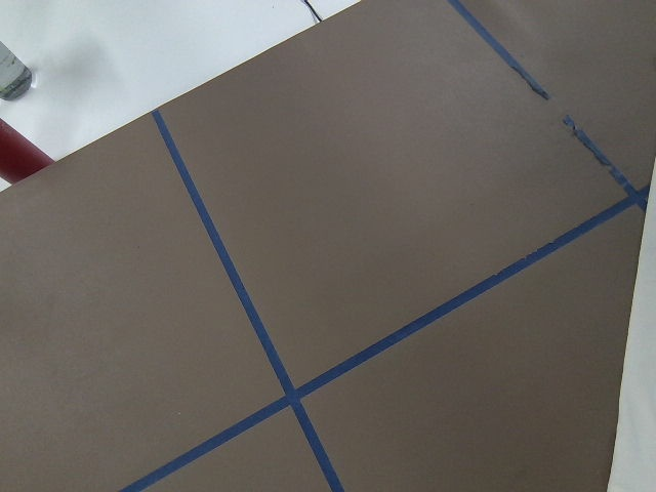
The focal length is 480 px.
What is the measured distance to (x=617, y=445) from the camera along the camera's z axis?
407mm

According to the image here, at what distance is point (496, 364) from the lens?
44.6 cm

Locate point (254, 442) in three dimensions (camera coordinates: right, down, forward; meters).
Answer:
(-0.070, 0.183, 0.450)

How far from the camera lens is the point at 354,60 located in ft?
1.946

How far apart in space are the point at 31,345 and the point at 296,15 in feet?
2.006

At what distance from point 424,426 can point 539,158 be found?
30.5 cm

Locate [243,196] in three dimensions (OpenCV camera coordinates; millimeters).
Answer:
(-98, -60, 547)

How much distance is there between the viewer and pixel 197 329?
498 mm

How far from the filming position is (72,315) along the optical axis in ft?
1.718

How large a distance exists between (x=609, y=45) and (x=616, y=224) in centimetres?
22.8

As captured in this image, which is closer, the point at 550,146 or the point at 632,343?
the point at 632,343

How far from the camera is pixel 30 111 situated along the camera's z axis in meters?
0.776

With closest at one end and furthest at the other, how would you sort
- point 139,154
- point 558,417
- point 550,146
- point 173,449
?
point 558,417
point 173,449
point 550,146
point 139,154

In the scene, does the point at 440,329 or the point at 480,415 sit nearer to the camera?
the point at 480,415

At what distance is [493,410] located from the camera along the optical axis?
1.417 feet

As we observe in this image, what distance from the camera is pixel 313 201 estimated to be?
53.3cm

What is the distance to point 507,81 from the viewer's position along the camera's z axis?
0.553 m

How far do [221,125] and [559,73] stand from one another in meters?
0.401

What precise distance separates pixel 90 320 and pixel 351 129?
36.1 centimetres

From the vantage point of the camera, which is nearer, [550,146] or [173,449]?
[173,449]

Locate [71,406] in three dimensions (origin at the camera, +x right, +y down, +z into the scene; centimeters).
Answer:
(-26.4, 16.2, 48.7)

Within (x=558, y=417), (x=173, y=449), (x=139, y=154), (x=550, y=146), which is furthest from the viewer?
(x=139, y=154)

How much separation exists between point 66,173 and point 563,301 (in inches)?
23.06
